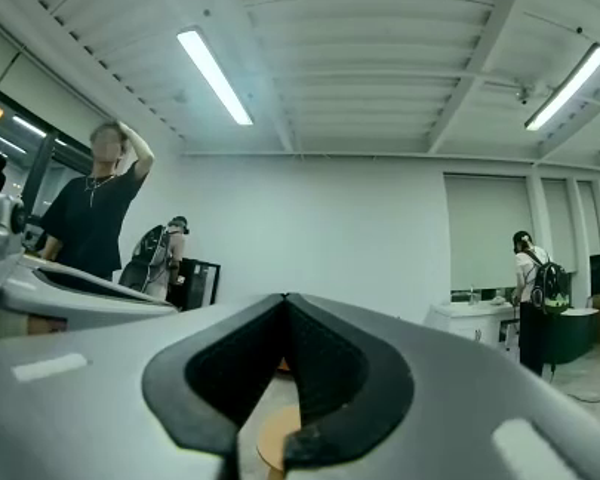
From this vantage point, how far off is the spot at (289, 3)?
~3.2 ft.

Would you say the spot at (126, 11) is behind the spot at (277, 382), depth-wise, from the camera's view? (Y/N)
N.

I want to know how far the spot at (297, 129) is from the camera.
~8.5 ft.

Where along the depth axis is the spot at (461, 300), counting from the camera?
~8.3 ft.

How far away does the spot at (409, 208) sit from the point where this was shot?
~8.7 ft.

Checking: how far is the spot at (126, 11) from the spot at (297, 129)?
~7.3 ft.

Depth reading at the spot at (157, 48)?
~4.3 ft.

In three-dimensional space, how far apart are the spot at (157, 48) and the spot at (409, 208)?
~10.7 ft.

